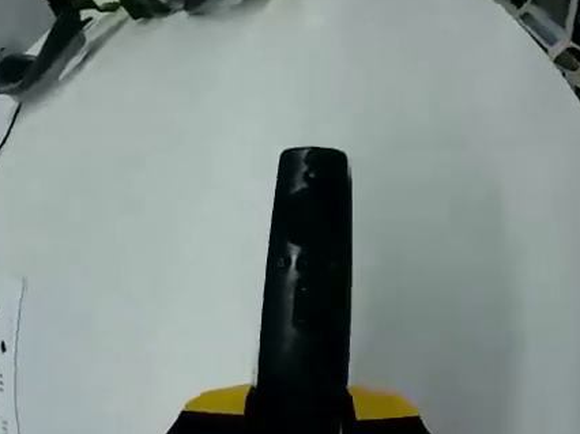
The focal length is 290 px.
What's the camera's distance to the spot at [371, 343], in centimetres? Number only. 12.9
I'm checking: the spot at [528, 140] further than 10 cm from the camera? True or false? True.
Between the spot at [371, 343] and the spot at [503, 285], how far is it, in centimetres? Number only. 9.1
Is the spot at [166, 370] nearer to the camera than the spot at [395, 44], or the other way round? spot at [166, 370]
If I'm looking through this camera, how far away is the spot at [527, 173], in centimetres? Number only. 16.6
